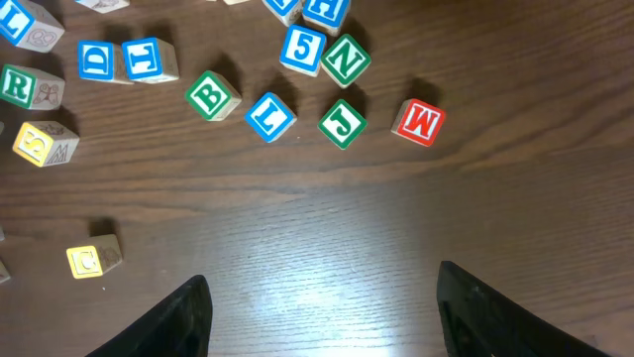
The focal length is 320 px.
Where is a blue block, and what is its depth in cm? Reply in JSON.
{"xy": [269, 117], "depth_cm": 26.2}
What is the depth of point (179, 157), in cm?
30.5
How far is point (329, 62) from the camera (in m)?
0.25
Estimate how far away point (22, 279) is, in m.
0.34
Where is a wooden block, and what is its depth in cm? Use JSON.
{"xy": [45, 144], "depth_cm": 27.9}
